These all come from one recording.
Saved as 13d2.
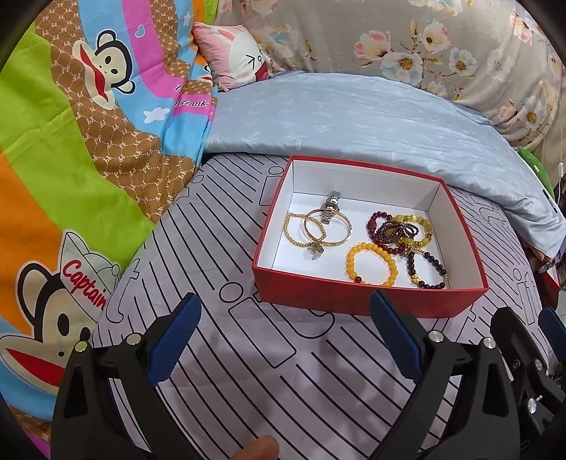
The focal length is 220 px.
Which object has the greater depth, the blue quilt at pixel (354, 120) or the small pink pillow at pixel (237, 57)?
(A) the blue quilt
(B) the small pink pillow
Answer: B
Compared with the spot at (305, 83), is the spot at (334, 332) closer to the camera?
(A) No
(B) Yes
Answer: B
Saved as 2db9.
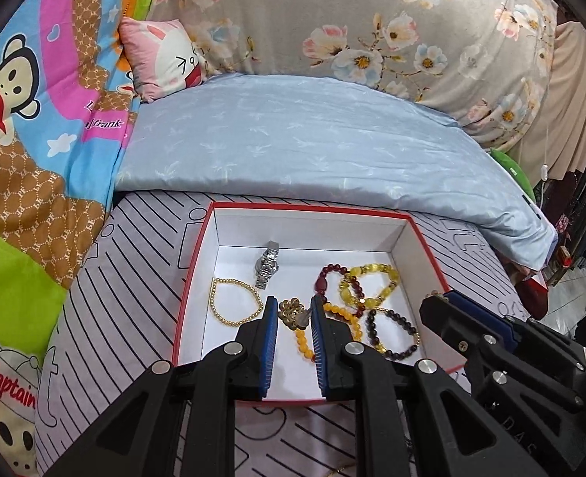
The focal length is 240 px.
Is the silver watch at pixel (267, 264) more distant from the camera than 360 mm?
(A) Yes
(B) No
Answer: B
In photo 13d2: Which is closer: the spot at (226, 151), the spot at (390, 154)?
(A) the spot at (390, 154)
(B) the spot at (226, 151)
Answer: A
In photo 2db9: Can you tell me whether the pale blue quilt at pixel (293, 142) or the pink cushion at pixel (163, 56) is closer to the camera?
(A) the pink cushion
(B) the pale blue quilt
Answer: B
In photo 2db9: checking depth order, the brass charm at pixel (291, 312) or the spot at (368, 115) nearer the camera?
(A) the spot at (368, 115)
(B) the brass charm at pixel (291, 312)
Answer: B
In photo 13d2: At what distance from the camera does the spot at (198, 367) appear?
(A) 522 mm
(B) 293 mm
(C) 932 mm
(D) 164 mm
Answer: D
